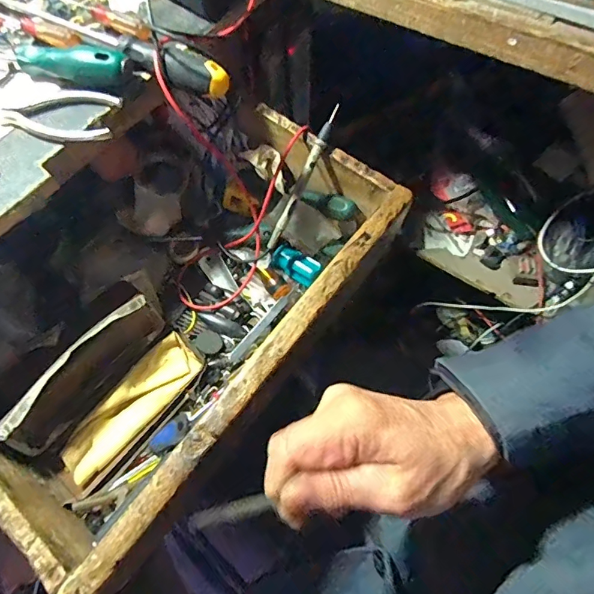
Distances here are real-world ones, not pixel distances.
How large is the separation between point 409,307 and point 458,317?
8.8cm

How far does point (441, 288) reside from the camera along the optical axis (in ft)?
2.970

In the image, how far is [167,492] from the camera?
323mm

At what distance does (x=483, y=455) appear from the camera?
0.295m

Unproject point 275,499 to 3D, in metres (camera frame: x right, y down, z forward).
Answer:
(-0.014, 0.109, 0.271)

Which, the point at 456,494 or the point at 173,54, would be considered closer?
the point at 456,494

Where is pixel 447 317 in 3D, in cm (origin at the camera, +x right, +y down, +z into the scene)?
(27.4, 3.2, 90.9)

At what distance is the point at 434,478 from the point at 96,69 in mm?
356

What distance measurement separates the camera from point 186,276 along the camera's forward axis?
18.80 inches

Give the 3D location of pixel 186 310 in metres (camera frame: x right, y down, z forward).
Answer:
(-0.113, 0.012, 0.465)

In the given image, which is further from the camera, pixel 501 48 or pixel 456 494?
pixel 501 48

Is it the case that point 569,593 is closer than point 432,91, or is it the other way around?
point 569,593

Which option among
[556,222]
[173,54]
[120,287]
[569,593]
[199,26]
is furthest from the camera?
[556,222]

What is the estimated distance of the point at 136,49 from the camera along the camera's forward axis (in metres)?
0.336

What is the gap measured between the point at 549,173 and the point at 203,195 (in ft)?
1.712

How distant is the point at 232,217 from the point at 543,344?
30.0cm

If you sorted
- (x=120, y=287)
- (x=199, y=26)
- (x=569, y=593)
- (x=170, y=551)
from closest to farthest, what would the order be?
(x=569, y=593), (x=199, y=26), (x=120, y=287), (x=170, y=551)

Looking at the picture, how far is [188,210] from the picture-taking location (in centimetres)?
47.3

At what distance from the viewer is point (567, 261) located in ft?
2.197

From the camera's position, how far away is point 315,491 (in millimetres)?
271

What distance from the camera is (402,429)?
27.8cm

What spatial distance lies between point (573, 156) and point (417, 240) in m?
0.235

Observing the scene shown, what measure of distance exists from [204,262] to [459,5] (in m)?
0.326
